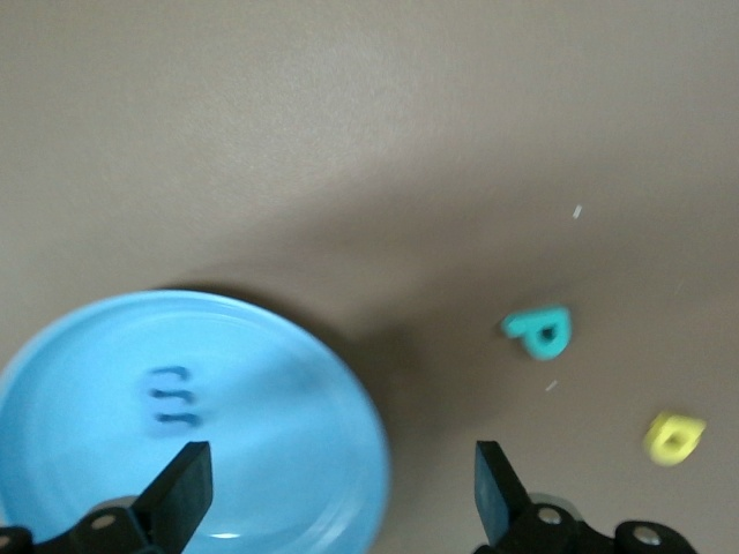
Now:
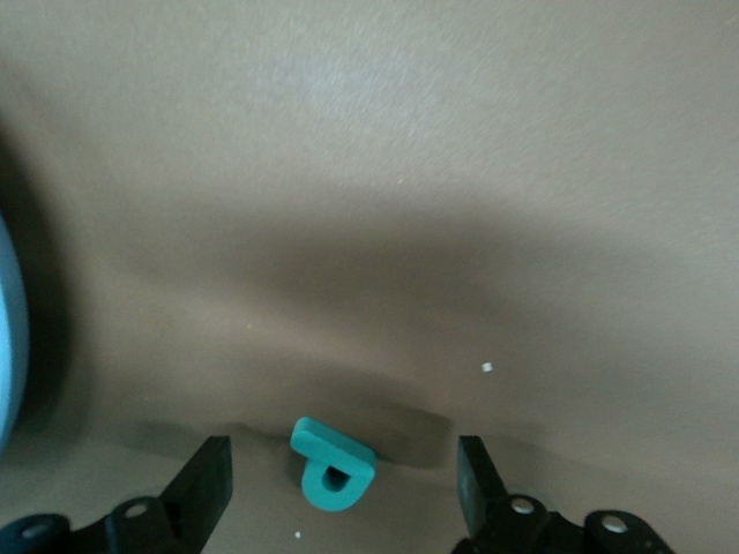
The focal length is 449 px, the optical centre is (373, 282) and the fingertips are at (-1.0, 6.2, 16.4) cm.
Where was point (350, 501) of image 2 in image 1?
[565, 338]
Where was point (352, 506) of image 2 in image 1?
[568, 342]
